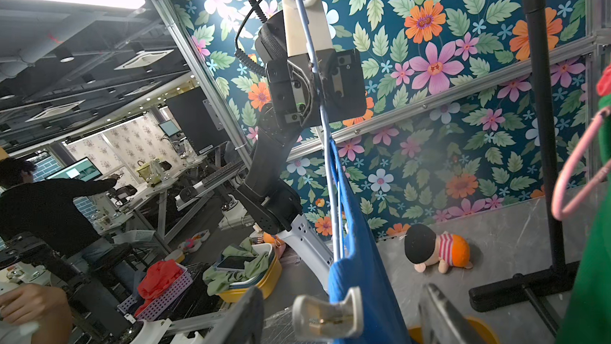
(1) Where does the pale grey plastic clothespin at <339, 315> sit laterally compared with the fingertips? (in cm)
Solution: right by 0.1cm
